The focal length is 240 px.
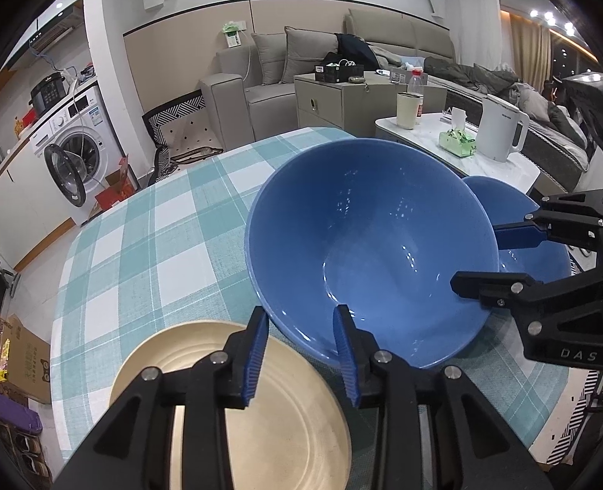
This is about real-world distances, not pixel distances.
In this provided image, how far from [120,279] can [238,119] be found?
3.981 feet

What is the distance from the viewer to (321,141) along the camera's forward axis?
0.470 meters

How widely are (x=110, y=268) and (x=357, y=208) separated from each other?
14.46 inches

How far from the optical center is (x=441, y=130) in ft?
2.432

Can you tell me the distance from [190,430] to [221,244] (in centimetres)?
26.7

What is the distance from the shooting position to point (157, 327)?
0.717 feet

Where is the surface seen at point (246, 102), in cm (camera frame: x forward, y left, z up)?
(115.0, 31.4, 81.9)

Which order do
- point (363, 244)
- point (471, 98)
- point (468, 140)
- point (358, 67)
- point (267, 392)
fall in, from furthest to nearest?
point (471, 98), point (358, 67), point (468, 140), point (363, 244), point (267, 392)

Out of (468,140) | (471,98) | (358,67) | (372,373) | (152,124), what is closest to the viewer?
(372,373)

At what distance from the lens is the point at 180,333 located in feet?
0.572

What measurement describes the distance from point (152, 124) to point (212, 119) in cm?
64.7

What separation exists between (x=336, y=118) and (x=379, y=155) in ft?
2.696

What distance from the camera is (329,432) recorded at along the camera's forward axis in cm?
12.7

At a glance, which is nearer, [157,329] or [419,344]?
[419,344]

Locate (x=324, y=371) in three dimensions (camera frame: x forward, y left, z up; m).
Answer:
(0.183, -0.020, -0.110)

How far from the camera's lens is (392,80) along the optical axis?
0.783 m

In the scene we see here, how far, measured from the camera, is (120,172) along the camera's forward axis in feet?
3.216

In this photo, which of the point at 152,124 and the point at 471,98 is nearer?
the point at 471,98

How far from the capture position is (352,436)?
14.0cm

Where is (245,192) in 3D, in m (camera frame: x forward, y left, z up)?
(0.365, 0.090, 0.084)

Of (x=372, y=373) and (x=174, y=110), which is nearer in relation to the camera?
(x=372, y=373)

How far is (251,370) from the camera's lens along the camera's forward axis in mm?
76

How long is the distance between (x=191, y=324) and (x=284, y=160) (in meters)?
0.343
